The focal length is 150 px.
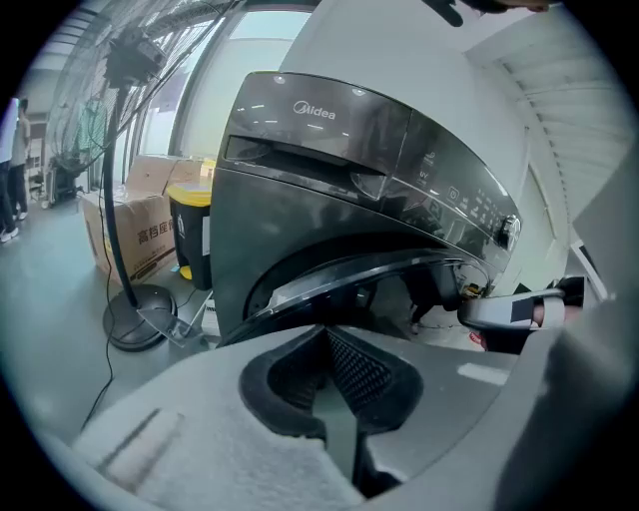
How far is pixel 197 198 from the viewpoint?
1.715 ft

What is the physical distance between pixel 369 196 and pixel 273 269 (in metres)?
0.15

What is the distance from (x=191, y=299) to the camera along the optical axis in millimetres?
647

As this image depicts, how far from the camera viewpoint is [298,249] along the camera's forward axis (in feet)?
0.60

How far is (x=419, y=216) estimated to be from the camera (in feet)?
0.52

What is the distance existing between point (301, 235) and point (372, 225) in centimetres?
8.4

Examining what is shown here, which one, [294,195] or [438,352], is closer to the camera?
[438,352]

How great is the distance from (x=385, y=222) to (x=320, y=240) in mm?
78

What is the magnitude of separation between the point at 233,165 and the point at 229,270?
0.15 metres

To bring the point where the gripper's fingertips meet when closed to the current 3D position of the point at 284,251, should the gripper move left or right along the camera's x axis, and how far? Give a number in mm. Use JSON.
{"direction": "left", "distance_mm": 55}

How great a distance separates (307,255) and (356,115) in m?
0.17

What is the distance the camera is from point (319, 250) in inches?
7.22

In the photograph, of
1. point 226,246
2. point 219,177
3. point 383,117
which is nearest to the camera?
point 383,117

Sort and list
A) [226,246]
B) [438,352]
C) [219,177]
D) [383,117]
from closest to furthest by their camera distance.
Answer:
[438,352], [383,117], [219,177], [226,246]

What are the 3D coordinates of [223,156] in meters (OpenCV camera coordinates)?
(-0.118, -0.115, 0.144)

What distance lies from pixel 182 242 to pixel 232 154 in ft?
2.76

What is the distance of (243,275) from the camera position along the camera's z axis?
0.20 metres

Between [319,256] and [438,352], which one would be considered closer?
[438,352]

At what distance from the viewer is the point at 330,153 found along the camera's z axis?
0.14 m

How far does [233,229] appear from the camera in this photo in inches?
7.00

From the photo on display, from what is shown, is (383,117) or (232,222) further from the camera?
(232,222)

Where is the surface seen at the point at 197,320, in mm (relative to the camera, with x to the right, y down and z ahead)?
(-585, 325, 555)

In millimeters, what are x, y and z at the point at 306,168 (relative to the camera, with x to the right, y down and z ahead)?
(-17, -91, 151)

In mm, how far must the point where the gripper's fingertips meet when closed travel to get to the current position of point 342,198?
122

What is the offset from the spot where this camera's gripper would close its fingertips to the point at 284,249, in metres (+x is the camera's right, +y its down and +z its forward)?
(-0.055, -0.057, 0.074)

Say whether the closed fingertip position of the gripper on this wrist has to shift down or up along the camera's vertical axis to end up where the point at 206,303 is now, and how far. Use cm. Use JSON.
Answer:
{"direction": "down", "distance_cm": 20.4}

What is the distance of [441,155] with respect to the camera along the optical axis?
13.2cm
